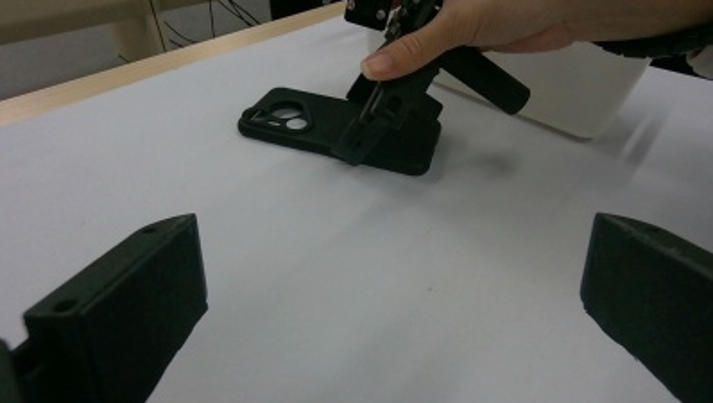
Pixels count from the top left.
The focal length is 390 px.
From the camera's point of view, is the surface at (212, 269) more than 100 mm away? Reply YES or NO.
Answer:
YES
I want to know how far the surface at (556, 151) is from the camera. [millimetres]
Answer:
339 mm
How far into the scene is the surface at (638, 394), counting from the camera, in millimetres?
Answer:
188 mm
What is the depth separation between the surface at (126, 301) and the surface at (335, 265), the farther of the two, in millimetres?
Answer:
170 mm
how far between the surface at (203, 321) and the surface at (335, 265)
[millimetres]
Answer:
79 mm
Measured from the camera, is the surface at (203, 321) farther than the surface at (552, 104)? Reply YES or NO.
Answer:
NO
